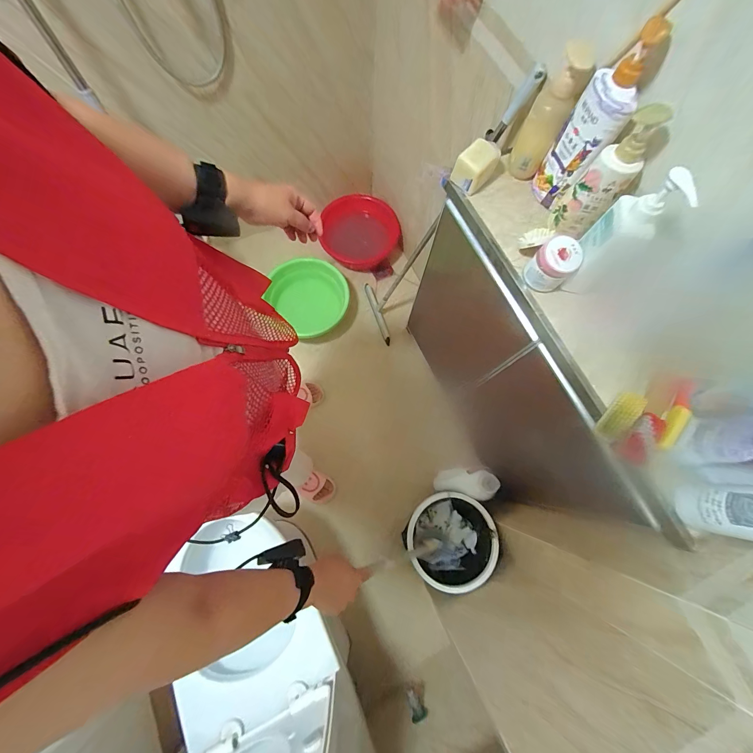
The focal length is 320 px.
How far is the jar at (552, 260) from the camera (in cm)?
58.0
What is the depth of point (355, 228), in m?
1.468
